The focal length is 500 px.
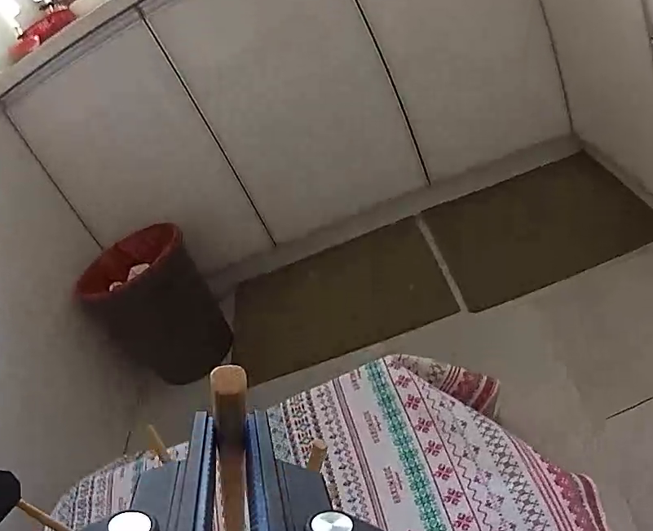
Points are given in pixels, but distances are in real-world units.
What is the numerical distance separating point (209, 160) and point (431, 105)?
52.1 centimetres

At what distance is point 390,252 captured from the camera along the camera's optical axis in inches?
46.89

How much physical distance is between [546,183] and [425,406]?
864mm

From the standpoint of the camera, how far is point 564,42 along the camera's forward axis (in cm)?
94.9

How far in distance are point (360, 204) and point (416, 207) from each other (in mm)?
143

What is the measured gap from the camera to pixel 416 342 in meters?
0.947

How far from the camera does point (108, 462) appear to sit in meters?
0.922

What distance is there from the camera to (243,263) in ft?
4.202

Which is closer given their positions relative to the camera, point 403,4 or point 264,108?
point 403,4

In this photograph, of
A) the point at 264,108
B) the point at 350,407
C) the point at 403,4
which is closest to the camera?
the point at 350,407

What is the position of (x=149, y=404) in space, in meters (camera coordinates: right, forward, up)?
(-0.410, 1.097, -0.326)

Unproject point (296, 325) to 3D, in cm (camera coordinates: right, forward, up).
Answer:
(-6.7, 112.0, -13.4)

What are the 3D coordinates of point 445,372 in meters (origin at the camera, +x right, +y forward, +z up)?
(0.142, 0.570, -0.121)

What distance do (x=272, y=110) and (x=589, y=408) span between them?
0.846 metres

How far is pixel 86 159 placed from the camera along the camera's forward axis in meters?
1.070

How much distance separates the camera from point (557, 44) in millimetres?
988

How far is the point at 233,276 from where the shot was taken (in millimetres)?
1300

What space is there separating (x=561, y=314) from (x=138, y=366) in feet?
3.173

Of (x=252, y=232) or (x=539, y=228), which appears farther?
(x=252, y=232)

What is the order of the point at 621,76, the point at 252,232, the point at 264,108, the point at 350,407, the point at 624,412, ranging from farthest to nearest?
1. the point at 252,232
2. the point at 264,108
3. the point at 621,76
4. the point at 624,412
5. the point at 350,407

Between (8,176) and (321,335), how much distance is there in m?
0.771

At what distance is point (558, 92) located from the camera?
107.4 cm

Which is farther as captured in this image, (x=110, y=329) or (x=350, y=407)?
(x=110, y=329)
